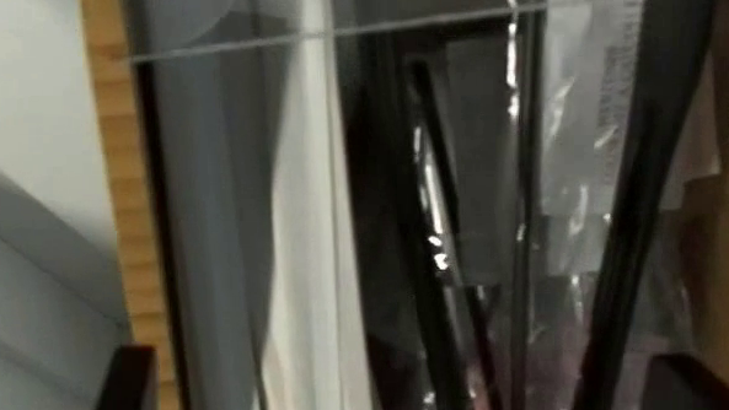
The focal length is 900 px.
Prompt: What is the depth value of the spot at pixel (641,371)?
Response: About 262 millimetres from the camera.

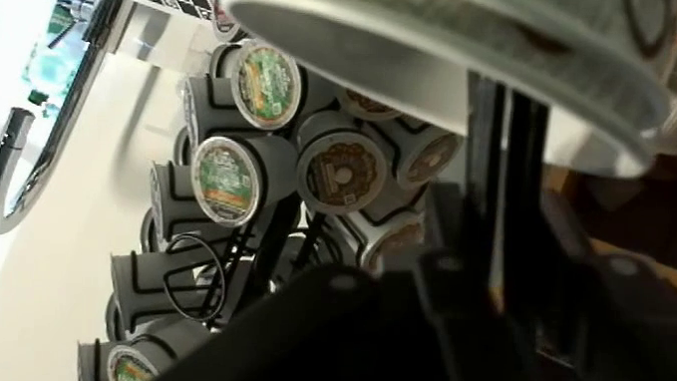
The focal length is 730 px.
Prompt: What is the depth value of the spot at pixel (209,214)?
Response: About 419 millimetres from the camera.

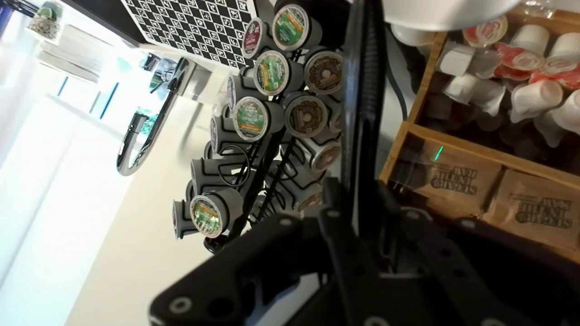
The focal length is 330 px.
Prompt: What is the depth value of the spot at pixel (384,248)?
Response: About 143 millimetres from the camera.

